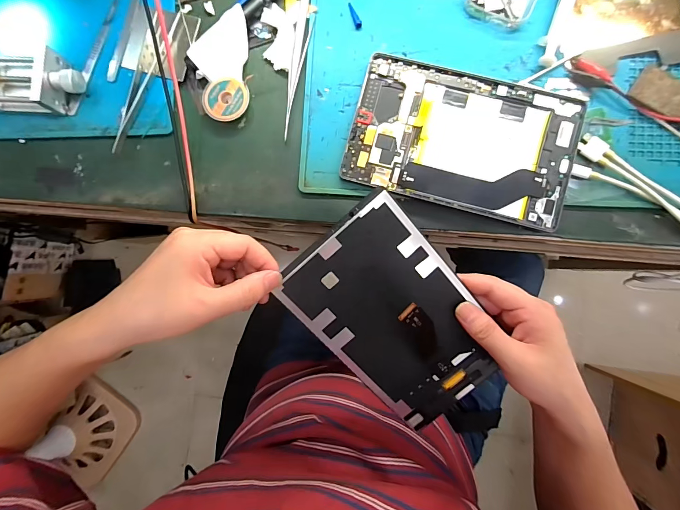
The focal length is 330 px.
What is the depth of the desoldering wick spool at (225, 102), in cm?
33.2
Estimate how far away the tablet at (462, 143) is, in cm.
31.9
